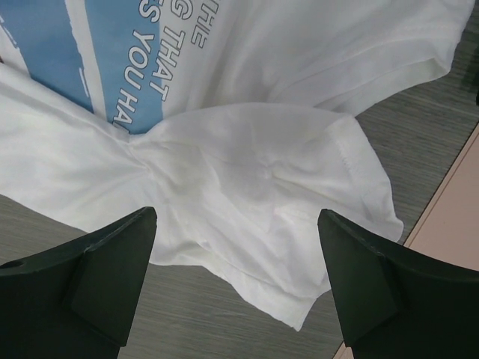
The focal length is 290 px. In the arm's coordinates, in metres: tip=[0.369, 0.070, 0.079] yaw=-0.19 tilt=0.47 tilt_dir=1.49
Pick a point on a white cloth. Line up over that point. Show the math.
White cloth: pixel (238, 179)
Where the gripper would land: (240, 180)
Error right in the image ~ -0.001 m
Error up in the image ~ 0.000 m
Image right, in the arm's axes = (cos(yaw), sin(yaw)) = (cos(-0.19), sin(-0.19)) = (0.982, -0.189)
Image up, in the arm's axes = (-sin(yaw), cos(yaw)) = (0.189, 0.982)
Move = error right * image right + error up * image up = -0.001 * (0.982, -0.189) + 0.000 * (0.189, 0.982) = (-0.001, 0.000) m
New position = tip + move = (0.369, 0.070) + (-0.001, 0.000) = (0.368, 0.070) m
Distance to move = sqrt((-0.001)**2 + 0.000**2) = 0.001 m
Lined up before moving (within 0.02 m)? 0.001 < 0.02, so yes
